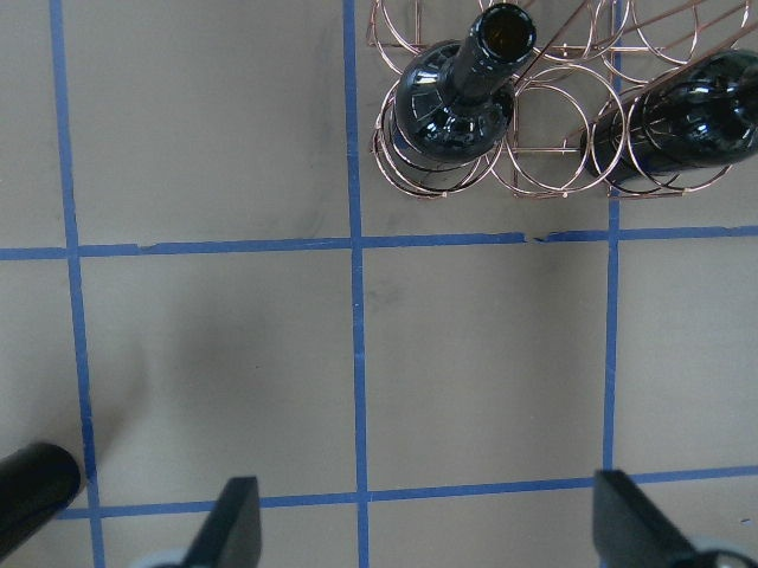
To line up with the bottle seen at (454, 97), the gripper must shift right.
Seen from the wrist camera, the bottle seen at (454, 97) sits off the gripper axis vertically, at 14.5 centimetres up.
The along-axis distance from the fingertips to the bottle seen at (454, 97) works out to 14.3 centimetres.
